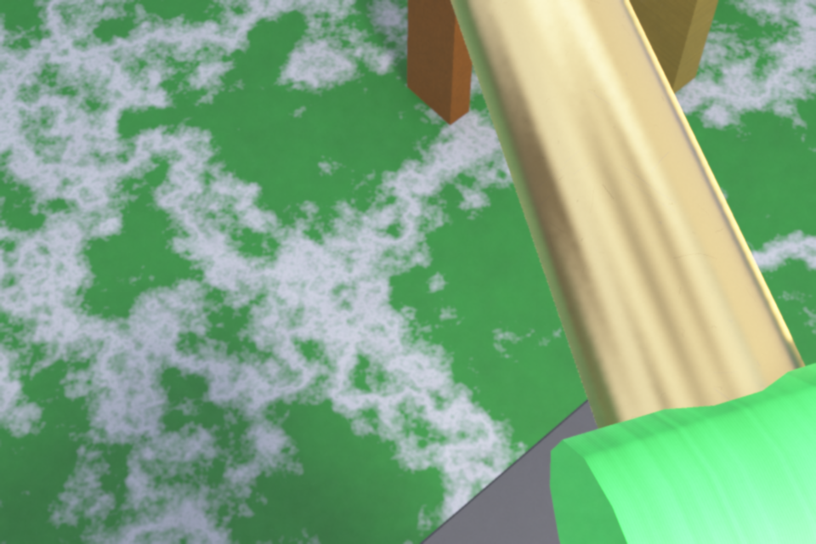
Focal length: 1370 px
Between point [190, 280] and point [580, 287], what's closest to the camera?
point [580, 287]
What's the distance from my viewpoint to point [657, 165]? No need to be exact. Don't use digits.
thirty-seven centimetres
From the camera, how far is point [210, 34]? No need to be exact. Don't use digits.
two hundred seventeen centimetres
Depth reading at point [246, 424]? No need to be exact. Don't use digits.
one hundred eighty-four centimetres
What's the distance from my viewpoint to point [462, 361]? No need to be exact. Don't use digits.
one hundred eighty-nine centimetres
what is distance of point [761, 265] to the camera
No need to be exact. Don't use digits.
one hundred ninety-six centimetres
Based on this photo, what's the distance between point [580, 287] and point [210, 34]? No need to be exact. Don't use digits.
one hundred eighty-nine centimetres
